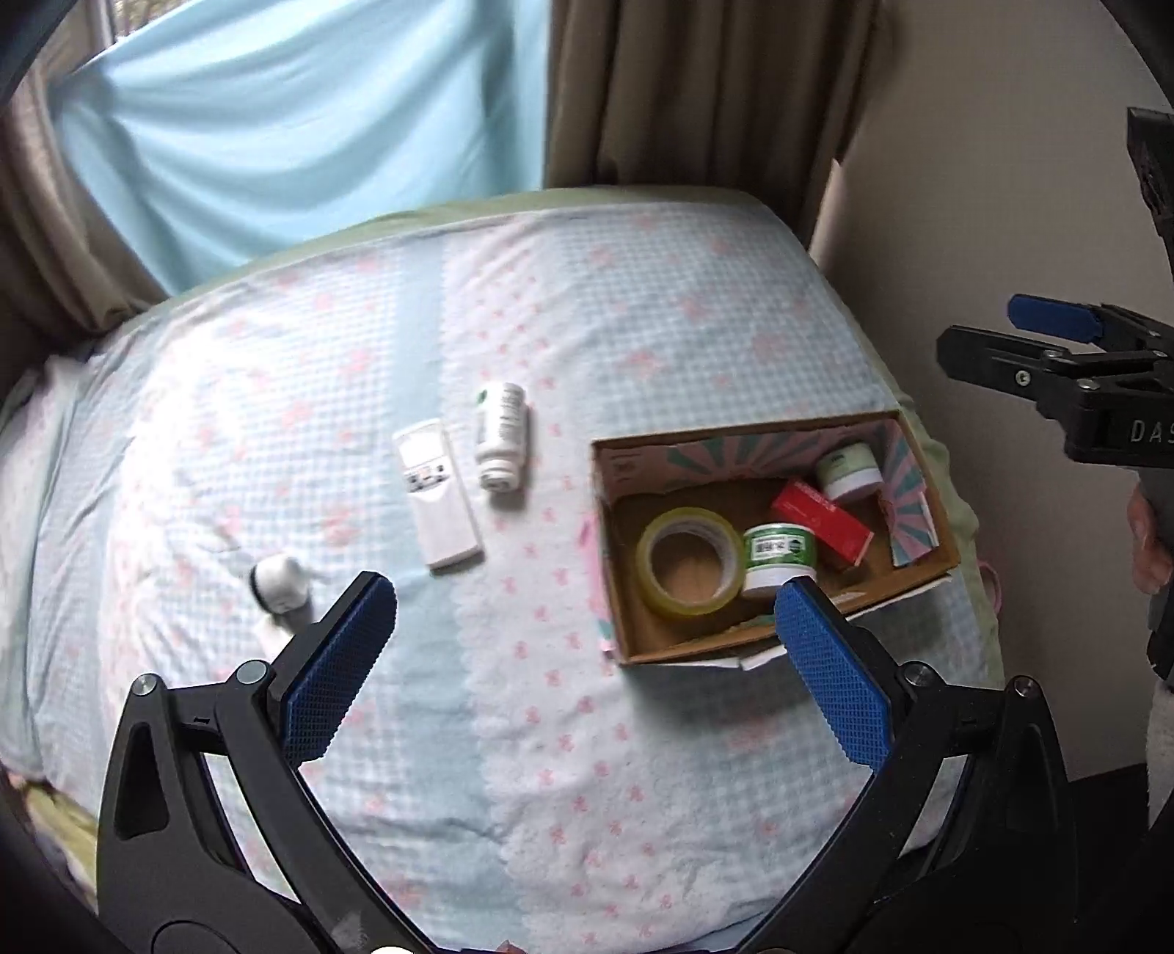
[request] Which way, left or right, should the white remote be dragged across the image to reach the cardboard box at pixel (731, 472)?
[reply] right
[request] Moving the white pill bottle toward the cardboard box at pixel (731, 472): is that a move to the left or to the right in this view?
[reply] right
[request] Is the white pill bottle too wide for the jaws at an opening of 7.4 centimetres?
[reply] no
